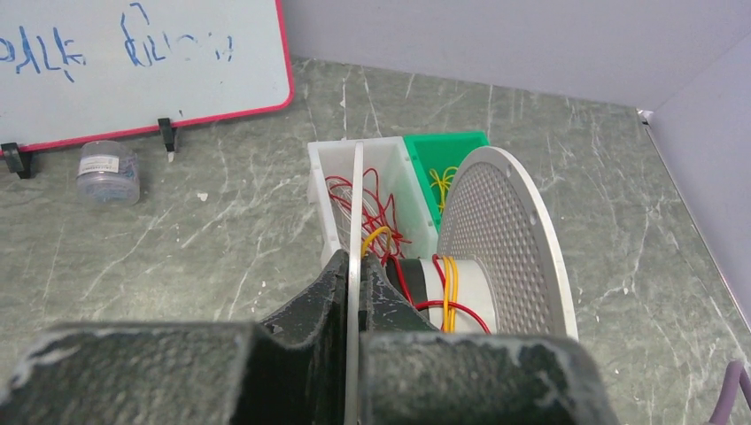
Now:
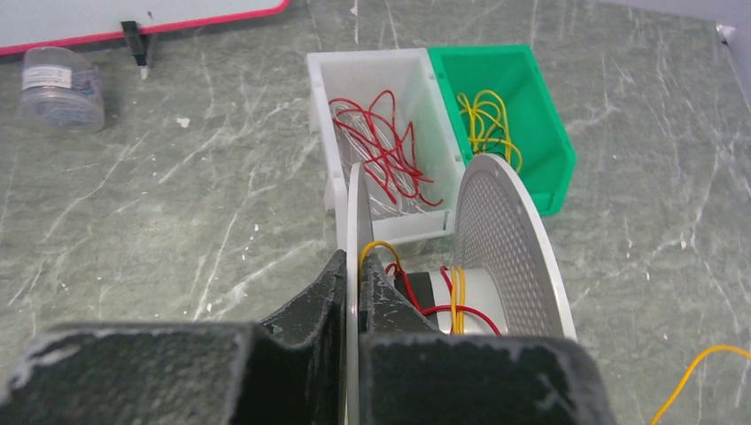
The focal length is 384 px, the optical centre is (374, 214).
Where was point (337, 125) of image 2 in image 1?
[332, 197]
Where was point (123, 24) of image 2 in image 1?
[159, 120]
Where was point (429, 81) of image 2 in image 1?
[405, 162]
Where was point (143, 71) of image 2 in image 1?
[170, 155]
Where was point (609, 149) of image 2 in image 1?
[558, 211]
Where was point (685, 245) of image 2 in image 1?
[627, 291]
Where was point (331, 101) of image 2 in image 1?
[326, 178]
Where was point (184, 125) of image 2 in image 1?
[203, 198]
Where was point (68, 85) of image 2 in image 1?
[116, 170]
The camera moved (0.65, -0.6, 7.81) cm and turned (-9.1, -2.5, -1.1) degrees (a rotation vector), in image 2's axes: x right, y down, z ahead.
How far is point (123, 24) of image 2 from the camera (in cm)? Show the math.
Same point in image 1: (159, 120)
Lens distortion: small
Without the rotation = (159, 120) rotated by (9.1, 2.5, 1.1) degrees = (172, 51)
Disparity in x = 172 - 123 = 49 px
Pixels from centre = 172 - 374 = -202 px
Depth = (focal length * move right - pixels from centre * move ahead) / disparity = (384 * 0.65 - (-202) * 7.81) / 49 = (249.6 - (-1577.62)) / 49 = 1827.22 / 49 = 37.3 cm
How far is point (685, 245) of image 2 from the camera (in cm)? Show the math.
Same point in image 1: (627, 291)
Lens distortion: small
Without the rotation = (627, 291) rotated by (9.1, 2.5, 1.1) degrees = (645, 235)
Disparity in x = 645 - 685 = -40 px
Pixels from centre = 645 - 374 = 271 px
Depth = (focal length * move right - pixels from centre * move ahead) / disparity = (384 * 0.65 - 271 * 7.81) / (-40) = (249.6 - 2116.51) / (-40) = -1866.91 / (-40) = 46.7 cm
